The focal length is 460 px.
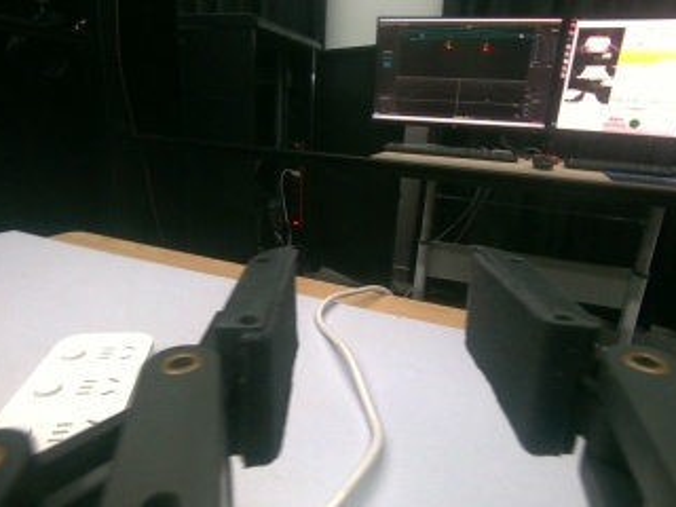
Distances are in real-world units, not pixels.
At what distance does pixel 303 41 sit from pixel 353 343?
6.237 ft

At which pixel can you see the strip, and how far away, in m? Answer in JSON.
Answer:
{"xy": [79, 385], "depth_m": 0.292}

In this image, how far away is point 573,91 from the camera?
5.105ft

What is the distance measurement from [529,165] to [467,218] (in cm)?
77.9

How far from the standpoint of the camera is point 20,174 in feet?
4.316

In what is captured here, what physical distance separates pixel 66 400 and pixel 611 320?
2039 mm

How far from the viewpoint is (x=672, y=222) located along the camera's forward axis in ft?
6.407

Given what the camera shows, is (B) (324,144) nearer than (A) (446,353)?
No

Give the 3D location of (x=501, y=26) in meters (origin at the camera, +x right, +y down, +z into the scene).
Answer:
(0.566, -0.785, 1.585)

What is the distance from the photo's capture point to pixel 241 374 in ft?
0.225

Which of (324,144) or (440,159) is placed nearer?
(440,159)

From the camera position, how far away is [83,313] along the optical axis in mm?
451

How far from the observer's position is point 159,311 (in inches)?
18.37

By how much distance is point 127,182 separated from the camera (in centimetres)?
157.8

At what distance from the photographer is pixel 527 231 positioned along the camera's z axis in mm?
2109

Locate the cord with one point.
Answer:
(351, 370)

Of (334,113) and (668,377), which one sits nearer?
(668,377)

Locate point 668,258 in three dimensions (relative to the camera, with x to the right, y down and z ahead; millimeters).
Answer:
(1434, 23, 1992)

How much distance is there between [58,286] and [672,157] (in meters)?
1.957
